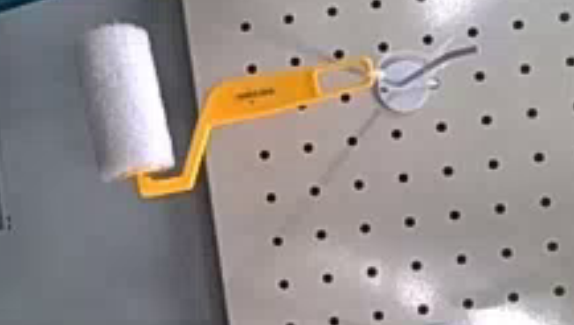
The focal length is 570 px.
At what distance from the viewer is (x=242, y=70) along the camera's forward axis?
390 millimetres

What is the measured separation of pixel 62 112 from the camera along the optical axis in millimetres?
410

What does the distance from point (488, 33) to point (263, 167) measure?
16.9cm

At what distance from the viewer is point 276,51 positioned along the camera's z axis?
0.392 meters

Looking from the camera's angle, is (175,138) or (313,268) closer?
(313,268)

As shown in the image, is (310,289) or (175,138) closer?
(310,289)

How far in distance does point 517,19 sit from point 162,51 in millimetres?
237

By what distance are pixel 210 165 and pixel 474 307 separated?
0.196 m

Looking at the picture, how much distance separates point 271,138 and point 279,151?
10mm

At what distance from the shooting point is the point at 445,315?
0.381m

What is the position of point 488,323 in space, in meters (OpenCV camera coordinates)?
(0.128, 0.105, 0.382)

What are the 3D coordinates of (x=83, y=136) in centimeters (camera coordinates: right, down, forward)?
(-15.0, -2.0, 40.9)

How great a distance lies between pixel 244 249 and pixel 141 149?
116 millimetres

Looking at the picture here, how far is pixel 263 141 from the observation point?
1.265 ft

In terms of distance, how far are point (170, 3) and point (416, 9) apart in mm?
170

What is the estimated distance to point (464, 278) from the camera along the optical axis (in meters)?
0.385

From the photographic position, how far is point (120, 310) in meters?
0.398

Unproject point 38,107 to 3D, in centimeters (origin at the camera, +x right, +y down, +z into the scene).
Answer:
(-18.5, -4.2, 41.0)

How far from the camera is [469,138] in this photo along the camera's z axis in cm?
39.3

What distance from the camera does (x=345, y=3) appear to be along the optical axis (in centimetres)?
39.8
